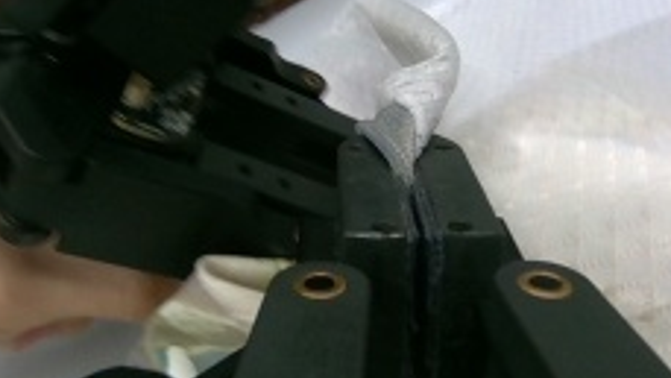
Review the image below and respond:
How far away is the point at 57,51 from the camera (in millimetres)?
124

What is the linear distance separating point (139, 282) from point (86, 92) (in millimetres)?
50

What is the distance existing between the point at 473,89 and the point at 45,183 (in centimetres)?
21.5

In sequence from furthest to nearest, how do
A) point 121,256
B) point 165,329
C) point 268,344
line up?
point 121,256 > point 165,329 > point 268,344

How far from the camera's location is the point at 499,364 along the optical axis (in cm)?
7.4

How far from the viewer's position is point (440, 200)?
8.8 centimetres

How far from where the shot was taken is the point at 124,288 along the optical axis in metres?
0.154

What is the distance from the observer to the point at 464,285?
0.080 meters

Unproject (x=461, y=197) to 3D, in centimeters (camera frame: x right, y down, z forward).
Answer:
(1.8, 0.1, 8.9)

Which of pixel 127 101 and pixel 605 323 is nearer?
pixel 605 323

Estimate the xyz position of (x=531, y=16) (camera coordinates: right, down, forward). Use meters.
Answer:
(0.105, -0.092, 0.333)

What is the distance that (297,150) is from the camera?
18.0 centimetres

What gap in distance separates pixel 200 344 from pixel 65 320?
7.1 cm

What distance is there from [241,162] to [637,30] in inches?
9.70

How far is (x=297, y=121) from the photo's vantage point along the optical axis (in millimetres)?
175

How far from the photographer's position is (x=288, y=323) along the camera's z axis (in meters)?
0.065

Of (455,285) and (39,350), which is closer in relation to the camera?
(455,285)

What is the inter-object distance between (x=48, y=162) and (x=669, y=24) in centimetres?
30.0

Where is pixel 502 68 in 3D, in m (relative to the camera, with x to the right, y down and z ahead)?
(0.080, -0.058, 0.303)

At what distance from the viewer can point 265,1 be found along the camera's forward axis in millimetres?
352

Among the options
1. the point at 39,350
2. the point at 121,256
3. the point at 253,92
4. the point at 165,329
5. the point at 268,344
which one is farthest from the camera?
the point at 39,350

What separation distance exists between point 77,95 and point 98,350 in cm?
12.5

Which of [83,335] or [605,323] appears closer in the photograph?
[605,323]
